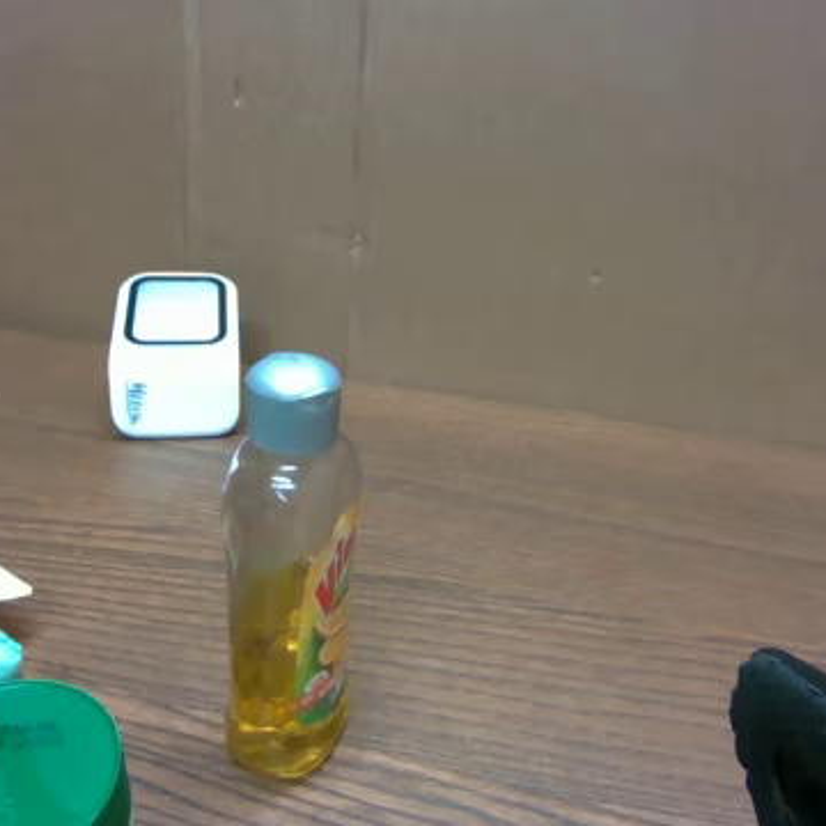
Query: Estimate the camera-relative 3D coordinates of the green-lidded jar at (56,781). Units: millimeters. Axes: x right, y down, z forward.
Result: [-84, 96, 191]
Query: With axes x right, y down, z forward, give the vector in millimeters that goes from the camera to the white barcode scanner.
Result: [-147, -52, 533]
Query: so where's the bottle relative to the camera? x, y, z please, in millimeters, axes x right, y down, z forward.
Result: [-29, 27, 242]
